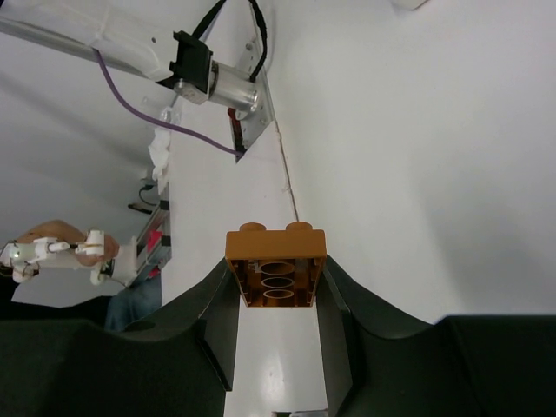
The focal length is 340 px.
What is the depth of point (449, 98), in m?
0.304
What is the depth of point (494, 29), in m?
0.278
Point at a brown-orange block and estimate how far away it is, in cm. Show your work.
Position in the image: (276, 265)
Edges: (228, 264), (323, 264)
Span in the image = 323 - 228 = 95 px
Physical span ≈ 3.1 cm
Depth = focal length · physical span / span in the image = 340 · 3.1 / 95 = 11.1 cm
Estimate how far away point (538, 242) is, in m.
0.237
